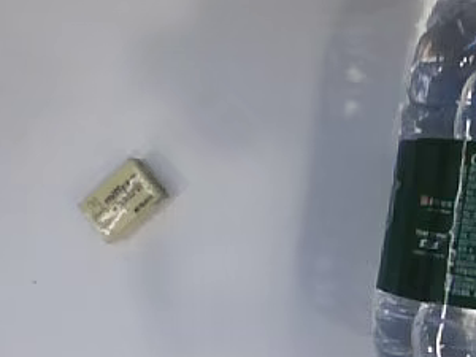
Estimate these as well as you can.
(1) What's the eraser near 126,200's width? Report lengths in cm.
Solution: Approx. 3.4 centimetres
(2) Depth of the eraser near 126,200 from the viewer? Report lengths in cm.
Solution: Approx. 32.6 centimetres
